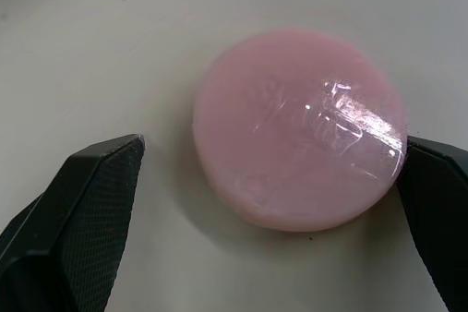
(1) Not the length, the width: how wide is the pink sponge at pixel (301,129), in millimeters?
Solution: 50 mm.
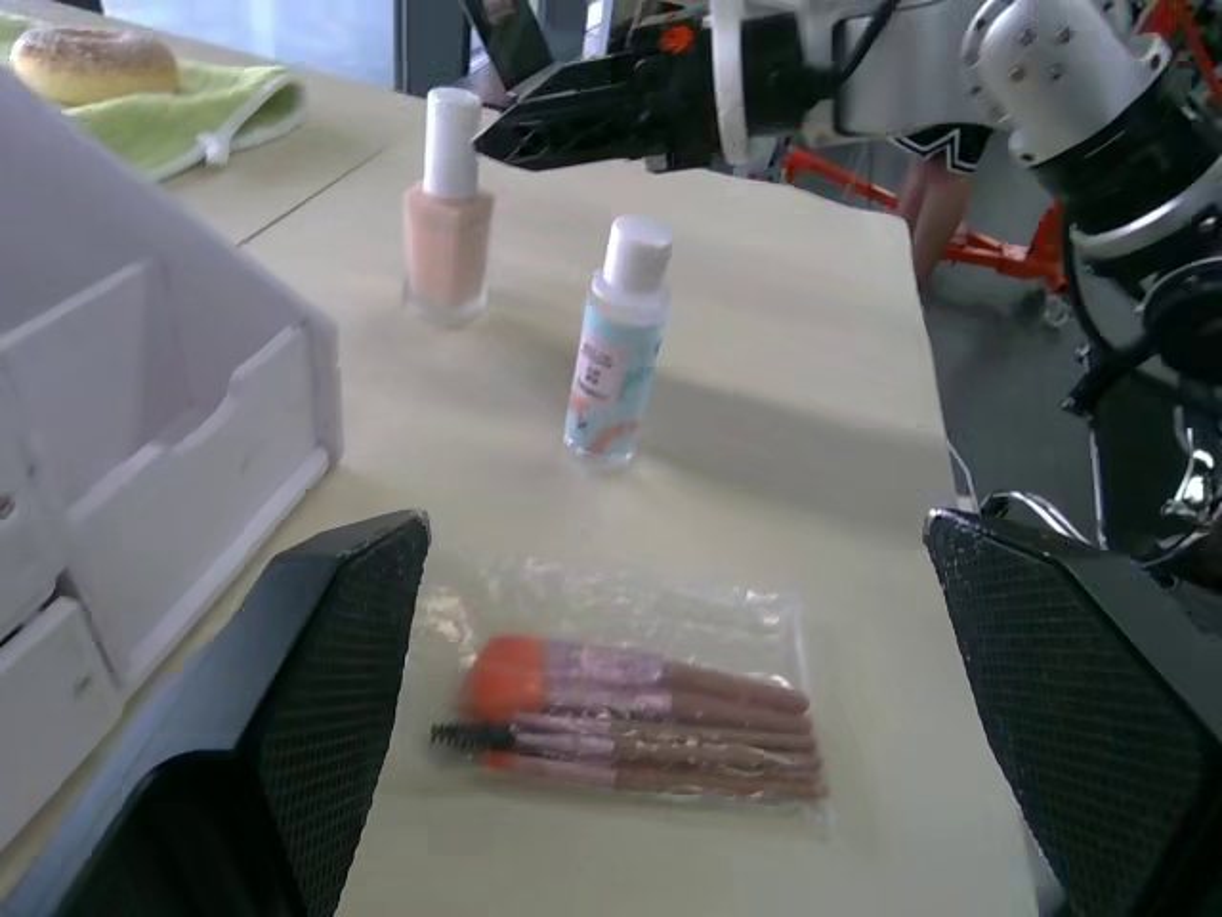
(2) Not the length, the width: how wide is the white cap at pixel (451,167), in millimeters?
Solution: 21 mm.
